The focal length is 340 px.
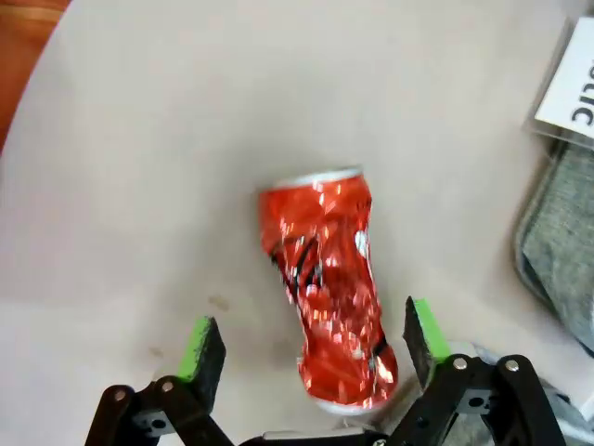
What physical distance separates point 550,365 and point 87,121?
40.9cm

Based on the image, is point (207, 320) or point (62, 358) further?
point (62, 358)

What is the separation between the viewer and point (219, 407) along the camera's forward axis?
21.2cm

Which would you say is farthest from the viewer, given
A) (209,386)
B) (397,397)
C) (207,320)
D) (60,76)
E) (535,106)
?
(397,397)

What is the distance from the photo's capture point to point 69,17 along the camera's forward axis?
14.9 centimetres

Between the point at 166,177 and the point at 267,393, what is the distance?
0.505 feet

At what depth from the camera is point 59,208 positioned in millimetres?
176

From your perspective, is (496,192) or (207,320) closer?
(207,320)

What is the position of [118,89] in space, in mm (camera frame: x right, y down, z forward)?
(-103, -80, 164)

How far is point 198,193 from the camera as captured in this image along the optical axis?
7.09 inches

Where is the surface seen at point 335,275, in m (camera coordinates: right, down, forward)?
(0.017, 0.021, 0.149)

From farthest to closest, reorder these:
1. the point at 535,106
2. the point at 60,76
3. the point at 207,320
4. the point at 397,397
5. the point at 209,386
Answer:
the point at 397,397 → the point at 535,106 → the point at 60,76 → the point at 207,320 → the point at 209,386

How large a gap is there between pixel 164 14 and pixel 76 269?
0.167 meters

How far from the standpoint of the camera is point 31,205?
174mm

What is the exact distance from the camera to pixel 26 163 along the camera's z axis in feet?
0.551

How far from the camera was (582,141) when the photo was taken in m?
0.148

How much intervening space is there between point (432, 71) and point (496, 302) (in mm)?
161

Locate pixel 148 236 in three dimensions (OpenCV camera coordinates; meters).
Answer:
(-0.086, 0.005, 0.183)

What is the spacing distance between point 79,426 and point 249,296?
0.215m

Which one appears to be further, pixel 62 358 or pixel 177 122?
pixel 62 358

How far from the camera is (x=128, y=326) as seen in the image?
0.640 feet

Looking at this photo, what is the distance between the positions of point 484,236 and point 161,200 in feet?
0.655

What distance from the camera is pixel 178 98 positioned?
0.168m
